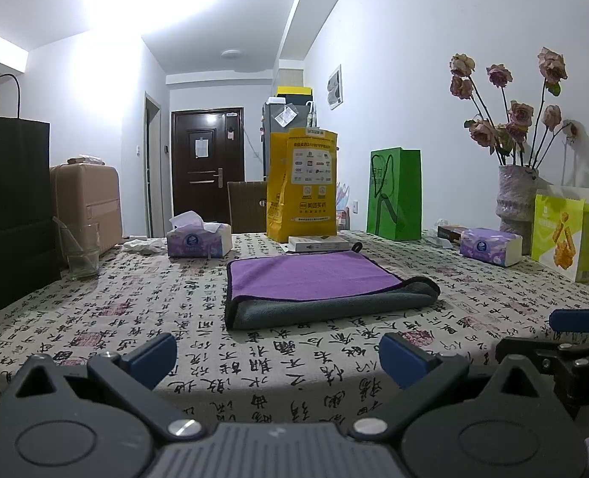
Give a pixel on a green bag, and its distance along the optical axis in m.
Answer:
[395,195], 0.869 m

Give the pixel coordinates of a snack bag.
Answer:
(563,238)

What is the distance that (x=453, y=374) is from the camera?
7.7cm

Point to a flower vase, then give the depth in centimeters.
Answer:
(516,200), 68.4 centimeters

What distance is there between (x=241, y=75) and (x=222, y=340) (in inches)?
195.25

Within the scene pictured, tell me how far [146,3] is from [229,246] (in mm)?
2962

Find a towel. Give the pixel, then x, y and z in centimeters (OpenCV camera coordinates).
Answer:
(319,289), at (3.8, 7.5, 47.3)

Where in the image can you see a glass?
(80, 253)

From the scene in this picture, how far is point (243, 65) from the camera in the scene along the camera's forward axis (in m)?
4.185

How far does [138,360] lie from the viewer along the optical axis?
0.321ft

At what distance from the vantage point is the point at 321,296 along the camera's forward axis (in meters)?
0.440

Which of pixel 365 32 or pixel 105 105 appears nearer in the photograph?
pixel 365 32

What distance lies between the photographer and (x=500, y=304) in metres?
0.398

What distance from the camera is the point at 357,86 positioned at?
2.063m

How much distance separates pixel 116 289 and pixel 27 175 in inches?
10.88

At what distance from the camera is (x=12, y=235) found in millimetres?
374

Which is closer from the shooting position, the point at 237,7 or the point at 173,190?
the point at 237,7

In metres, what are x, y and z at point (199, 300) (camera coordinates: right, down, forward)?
(-0.136, 0.088, 0.434)

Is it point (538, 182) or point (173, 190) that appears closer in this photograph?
point (538, 182)

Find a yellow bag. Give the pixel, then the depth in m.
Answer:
(302, 187), 0.816 m

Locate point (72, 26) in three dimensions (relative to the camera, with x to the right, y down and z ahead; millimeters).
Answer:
(-2244, -2267, 2110)

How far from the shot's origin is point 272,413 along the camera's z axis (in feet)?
0.797

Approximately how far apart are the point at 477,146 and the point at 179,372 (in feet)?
3.821
